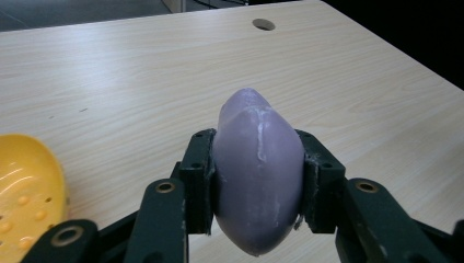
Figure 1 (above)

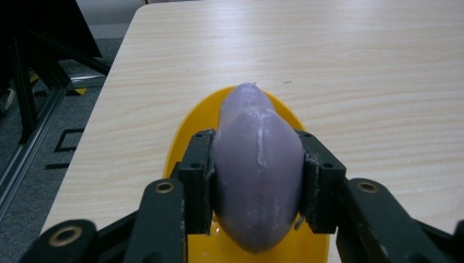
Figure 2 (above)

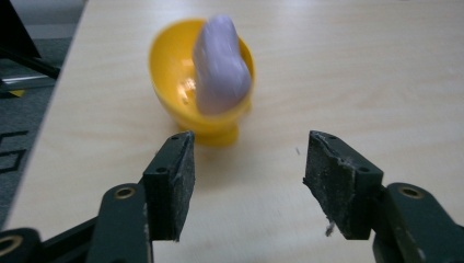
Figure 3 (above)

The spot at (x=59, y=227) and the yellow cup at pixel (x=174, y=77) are 13.2 centimeters apart.
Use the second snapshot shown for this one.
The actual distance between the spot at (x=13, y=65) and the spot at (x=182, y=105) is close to 127.4 centimeters.
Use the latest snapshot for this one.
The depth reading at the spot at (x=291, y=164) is 18.8 centimeters.
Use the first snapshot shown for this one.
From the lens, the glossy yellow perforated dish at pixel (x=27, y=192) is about 19.6 centimeters away.
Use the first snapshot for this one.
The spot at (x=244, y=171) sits 7.4 centimeters from the camera.
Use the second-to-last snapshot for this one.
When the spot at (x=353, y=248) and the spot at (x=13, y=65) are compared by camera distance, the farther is the spot at (x=13, y=65).
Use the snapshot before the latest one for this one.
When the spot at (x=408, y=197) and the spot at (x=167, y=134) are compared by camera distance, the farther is the spot at (x=167, y=134).
